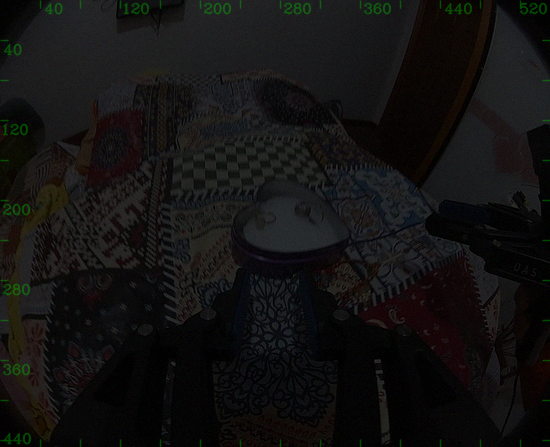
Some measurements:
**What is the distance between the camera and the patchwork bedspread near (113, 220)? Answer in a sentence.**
The patchwork bedspread near (113, 220) sits about 18.5 centimetres away.

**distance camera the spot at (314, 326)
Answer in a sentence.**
The camera is 7.4 centimetres from the spot at (314, 326).

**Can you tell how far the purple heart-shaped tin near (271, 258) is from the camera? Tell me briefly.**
Estimated at 15.6 centimetres.

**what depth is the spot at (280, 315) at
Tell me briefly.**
Estimated at 14.6 centimetres.

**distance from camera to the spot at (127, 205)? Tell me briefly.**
20.1 centimetres from the camera.

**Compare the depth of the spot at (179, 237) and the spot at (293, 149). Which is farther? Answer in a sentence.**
The spot at (293, 149) lies farther out.

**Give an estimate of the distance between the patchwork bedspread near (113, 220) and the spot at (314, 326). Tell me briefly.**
Straight line: 23.0 centimetres.

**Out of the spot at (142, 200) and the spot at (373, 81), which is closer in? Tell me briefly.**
Closer: the spot at (142, 200)

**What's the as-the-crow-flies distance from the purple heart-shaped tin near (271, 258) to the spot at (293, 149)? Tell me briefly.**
roughly 21.3 centimetres

